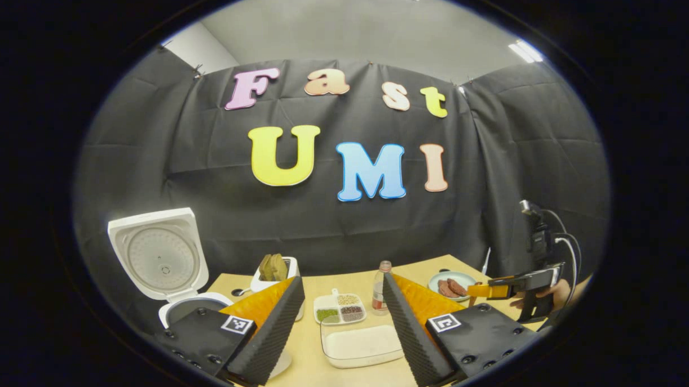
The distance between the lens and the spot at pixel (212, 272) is 29.7 in.
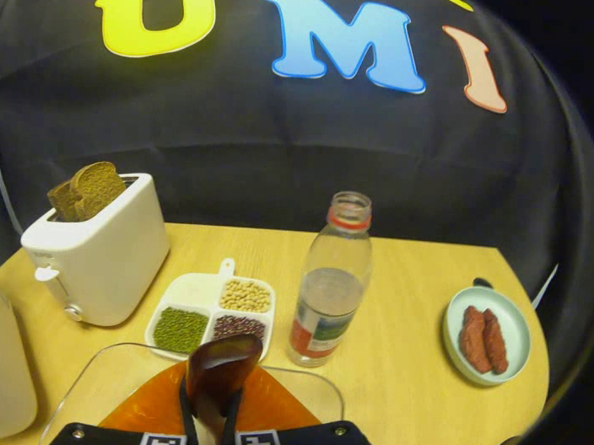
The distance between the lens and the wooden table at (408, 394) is 10.2 in.
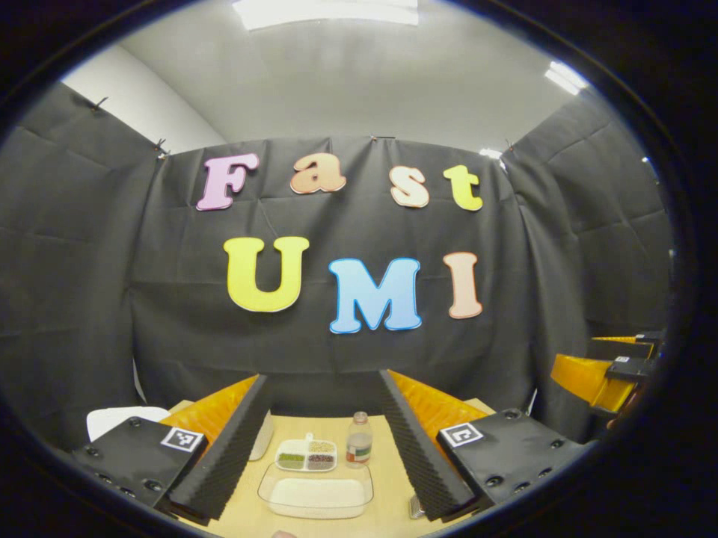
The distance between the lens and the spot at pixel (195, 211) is 35.2 in.
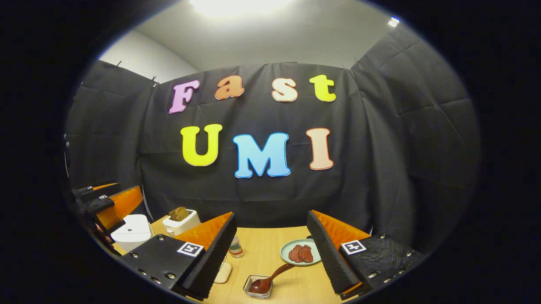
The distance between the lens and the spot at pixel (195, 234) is 3.4 in.
